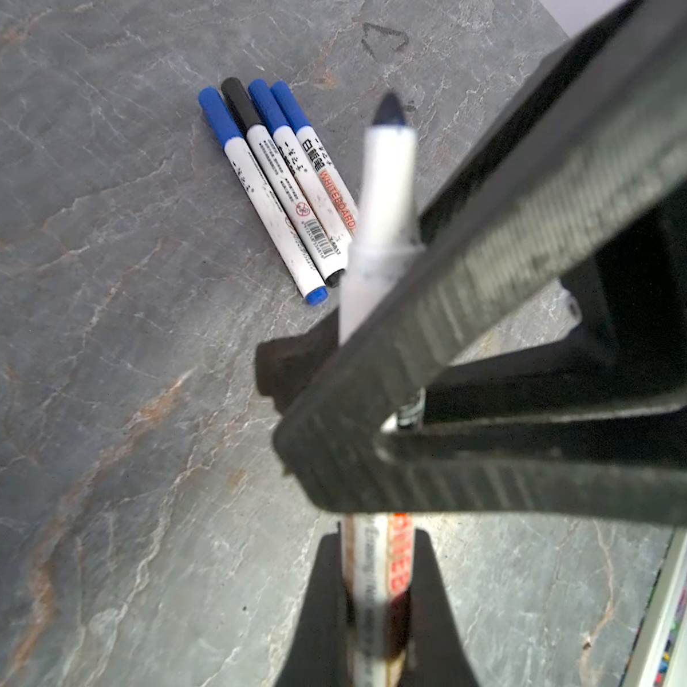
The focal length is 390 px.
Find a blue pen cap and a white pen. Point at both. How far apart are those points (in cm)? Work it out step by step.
Blue pen cap: at (261, 94), depth: about 24.5 cm
White pen: at (376, 540), depth: about 6.5 cm
Offset across the image: about 18.9 cm
Depth offset = 24.5 - 6.5 = 18.0 cm
Distance = sqrt(offset across the image^2 + depth offset^2) = sqrt(18.9^2 + 18.0^2) = 26.1 cm
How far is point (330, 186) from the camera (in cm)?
24.5
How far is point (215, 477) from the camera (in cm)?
18.8
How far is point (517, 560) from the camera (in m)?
0.233
